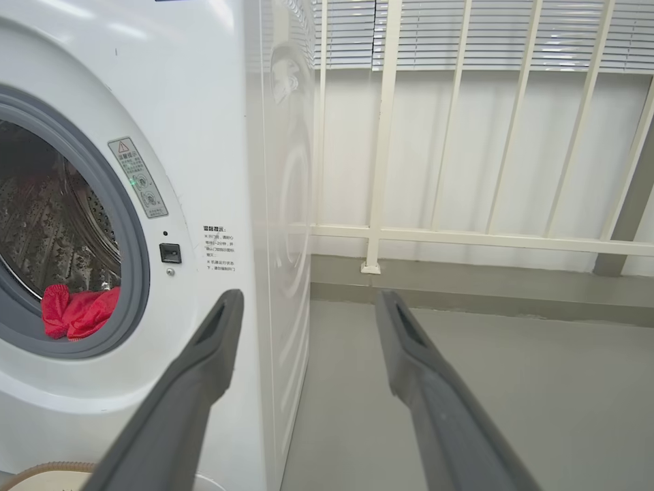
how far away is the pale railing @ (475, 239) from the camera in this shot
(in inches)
49.1

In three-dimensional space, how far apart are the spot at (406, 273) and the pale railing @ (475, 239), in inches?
10.7

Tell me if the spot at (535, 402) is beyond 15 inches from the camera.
Yes.

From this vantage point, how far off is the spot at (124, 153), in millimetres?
318

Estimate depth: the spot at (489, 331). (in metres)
1.093

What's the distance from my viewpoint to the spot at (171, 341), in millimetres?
385

